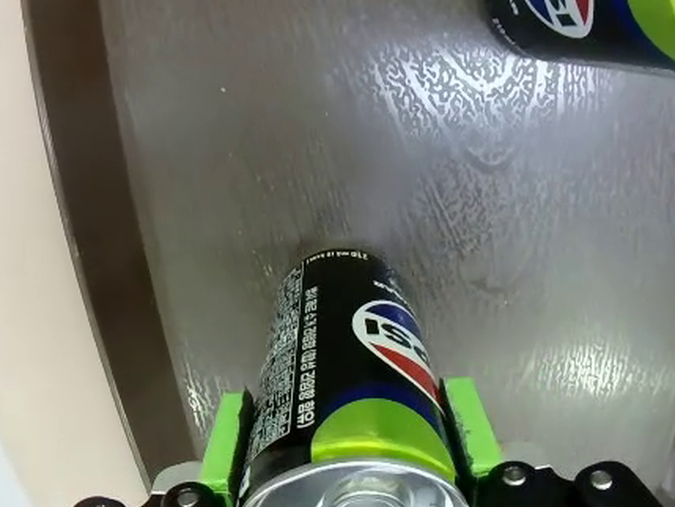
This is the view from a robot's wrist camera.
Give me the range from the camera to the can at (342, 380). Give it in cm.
Approximately 13.0 centimetres.
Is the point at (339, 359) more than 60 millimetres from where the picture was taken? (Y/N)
Y.
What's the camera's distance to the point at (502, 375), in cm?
Looks like 24.2 centimetres.
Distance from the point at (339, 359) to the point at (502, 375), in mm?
It comes to 129 millimetres.
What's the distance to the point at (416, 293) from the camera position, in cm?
Looks like 22.4 centimetres.
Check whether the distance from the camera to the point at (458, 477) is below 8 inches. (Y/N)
Y.
